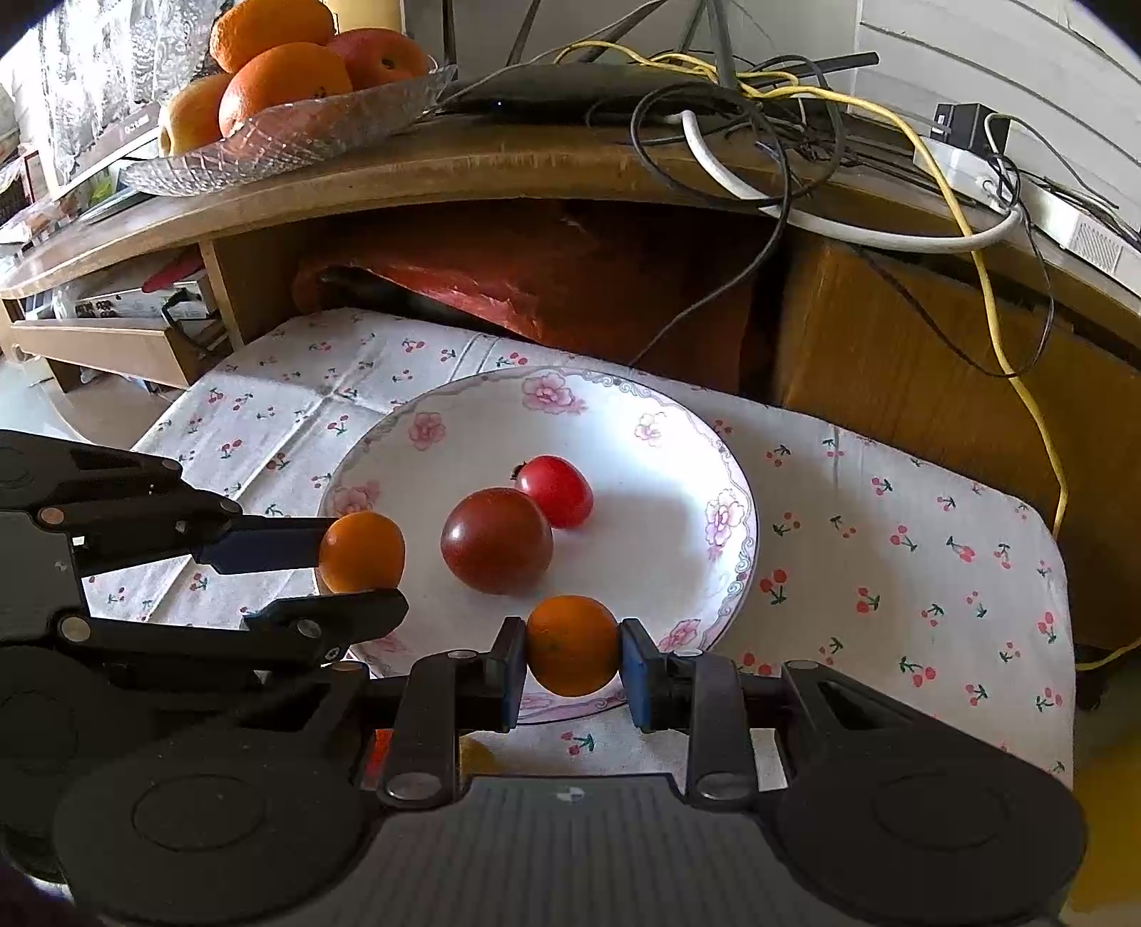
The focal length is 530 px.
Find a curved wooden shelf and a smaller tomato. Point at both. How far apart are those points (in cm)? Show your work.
Curved wooden shelf: pixel (500, 171), depth ≈ 21.1 cm
Smaller tomato: pixel (555, 491), depth ≈ 21.9 cm
Offset across the image ≈ 15.2 cm
Depth offset = 21.9 - 21.1 = 0.8 cm
Distance = sqrt(offset across the image^2 + depth offset^2) = sqrt(15.2^2 + 0.8^2) = 15.2 cm
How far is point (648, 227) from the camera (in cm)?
36.3
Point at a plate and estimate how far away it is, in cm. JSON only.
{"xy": [719, 455], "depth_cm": 22.6}
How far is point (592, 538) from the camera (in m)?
0.229
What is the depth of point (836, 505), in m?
0.237
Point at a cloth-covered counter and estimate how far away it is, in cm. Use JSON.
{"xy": [891, 557], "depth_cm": 21.8}
